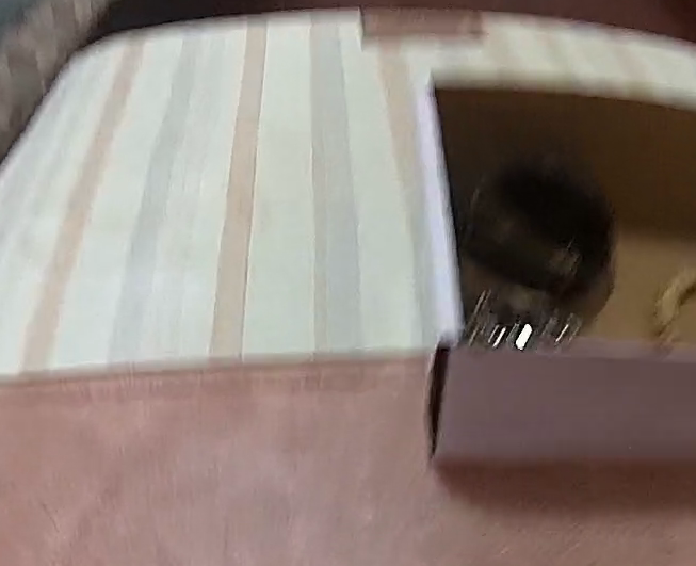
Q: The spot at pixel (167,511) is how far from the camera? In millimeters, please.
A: 200mm.
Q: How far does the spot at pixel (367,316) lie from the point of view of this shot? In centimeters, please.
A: 25cm.
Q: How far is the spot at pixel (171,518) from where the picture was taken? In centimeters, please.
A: 20cm.
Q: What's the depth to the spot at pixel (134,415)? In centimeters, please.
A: 23cm.
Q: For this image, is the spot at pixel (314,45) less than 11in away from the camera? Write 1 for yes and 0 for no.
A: 0
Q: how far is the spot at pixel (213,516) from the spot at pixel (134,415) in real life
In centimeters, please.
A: 5cm.
